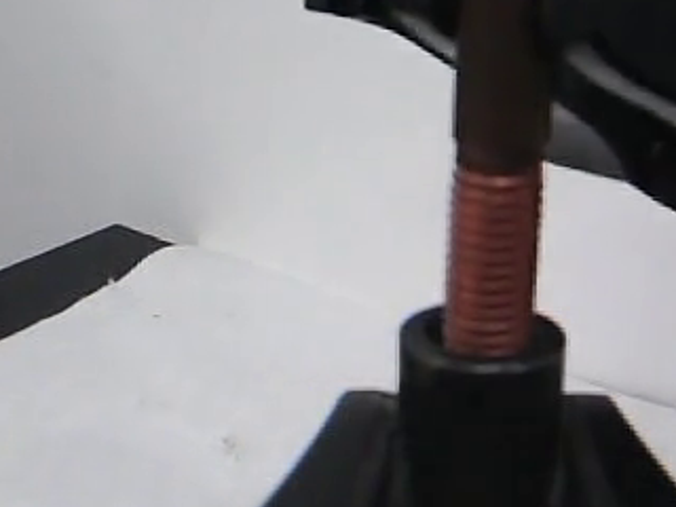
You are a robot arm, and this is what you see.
Prompt: From where this photo was taken, how far away is the point at (153, 121)? Report lengths in centimetres. Digits only.
Response: 83.4

Prompt: Is the point at (533, 15) or is the point at (617, 345) the farther one from the camera?
Response: point at (617, 345)

Prompt: Work out how far the point at (533, 15) is from the point at (199, 239). Report lengths in centimetres. Digits only.
Response: 77.8

Prompt: I need to know which of the point at (383, 446) and the point at (208, 237) is farther from the camera.
Response: point at (208, 237)

